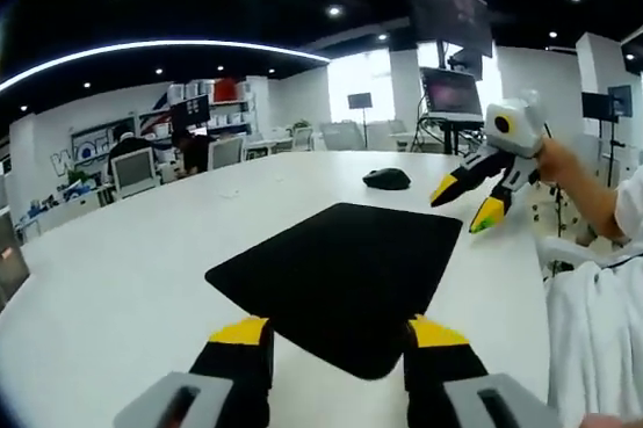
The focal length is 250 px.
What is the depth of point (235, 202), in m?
0.483
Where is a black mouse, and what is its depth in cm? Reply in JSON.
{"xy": [387, 179], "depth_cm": 47.6}
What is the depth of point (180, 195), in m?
0.624
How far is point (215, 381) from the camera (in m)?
0.054
